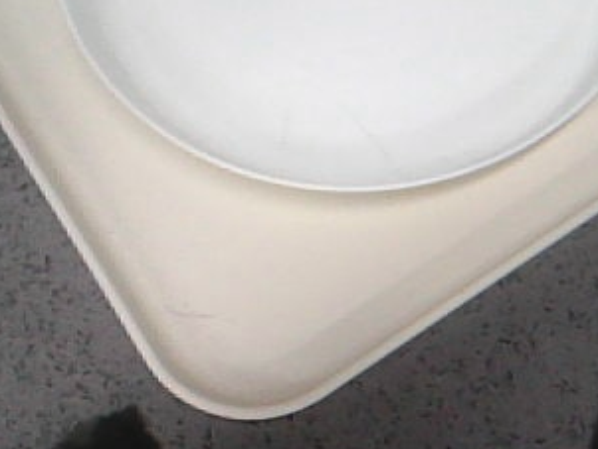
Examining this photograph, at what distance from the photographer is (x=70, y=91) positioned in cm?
30.9

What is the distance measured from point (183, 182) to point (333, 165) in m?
0.045

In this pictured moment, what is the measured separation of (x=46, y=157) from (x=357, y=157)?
0.092 meters

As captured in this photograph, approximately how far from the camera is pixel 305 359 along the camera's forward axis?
271 millimetres

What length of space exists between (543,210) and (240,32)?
0.110 meters

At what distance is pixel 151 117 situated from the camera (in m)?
0.288

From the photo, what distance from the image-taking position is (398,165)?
0.288 meters

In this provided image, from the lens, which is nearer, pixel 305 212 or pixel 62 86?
pixel 305 212

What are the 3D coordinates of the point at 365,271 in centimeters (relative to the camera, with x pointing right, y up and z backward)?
(1.9, -1.4, -27.8)

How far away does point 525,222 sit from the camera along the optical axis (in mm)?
279

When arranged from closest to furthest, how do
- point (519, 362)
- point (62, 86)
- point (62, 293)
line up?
point (519, 362) → point (62, 293) → point (62, 86)

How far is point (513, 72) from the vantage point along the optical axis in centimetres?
29.7

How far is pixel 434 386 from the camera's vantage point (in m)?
0.265

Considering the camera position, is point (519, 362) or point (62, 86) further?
point (62, 86)

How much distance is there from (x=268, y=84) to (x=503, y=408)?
0.122m

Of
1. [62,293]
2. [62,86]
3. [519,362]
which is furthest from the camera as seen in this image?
[62,86]

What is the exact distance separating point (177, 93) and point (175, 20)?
27mm

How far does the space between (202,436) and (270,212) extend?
2.66 inches

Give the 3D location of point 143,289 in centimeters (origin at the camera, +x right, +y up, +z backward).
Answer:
(-4.5, -1.9, -28.3)

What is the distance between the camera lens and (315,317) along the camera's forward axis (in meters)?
0.275

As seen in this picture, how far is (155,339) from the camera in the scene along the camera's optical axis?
0.895 ft

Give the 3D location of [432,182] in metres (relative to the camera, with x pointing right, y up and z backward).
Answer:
(0.038, 0.012, -0.276)
